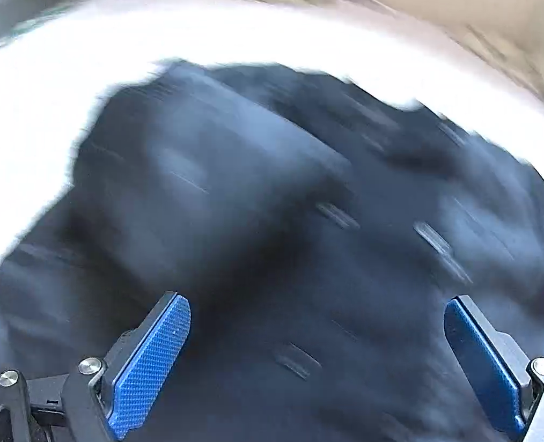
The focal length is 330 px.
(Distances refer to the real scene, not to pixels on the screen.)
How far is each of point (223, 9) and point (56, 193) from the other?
514 millimetres

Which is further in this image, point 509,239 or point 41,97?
point 41,97

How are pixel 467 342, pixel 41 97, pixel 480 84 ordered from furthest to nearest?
1. pixel 480 84
2. pixel 41 97
3. pixel 467 342

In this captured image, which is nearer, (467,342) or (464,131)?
(467,342)

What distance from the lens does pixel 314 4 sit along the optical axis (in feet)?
2.120

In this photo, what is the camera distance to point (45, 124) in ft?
1.071

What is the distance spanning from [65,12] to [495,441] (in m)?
1.025

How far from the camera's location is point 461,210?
264mm

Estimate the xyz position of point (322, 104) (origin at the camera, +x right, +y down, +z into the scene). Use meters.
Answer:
(0.051, -0.123, 0.332)

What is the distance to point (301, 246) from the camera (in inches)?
9.23

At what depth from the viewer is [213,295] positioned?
0.641 feet

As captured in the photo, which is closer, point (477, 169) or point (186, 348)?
point (186, 348)

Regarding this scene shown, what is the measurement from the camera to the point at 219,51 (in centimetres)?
45.0

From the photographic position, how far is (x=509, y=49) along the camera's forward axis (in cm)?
60.4

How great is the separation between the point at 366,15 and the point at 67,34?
662 mm

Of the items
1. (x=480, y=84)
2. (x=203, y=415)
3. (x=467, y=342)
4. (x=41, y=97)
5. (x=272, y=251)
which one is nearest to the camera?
(x=467, y=342)

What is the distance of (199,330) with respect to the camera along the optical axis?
18.7 centimetres

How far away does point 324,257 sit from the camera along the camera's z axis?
23.1 centimetres

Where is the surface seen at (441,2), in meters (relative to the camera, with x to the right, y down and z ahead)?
(0.435, -0.588, 0.664)

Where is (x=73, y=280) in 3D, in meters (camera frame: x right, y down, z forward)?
(-0.130, 0.039, 0.186)

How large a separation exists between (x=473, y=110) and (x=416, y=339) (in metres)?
0.403

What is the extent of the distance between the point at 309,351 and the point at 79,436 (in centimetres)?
15.3

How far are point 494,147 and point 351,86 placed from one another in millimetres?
183
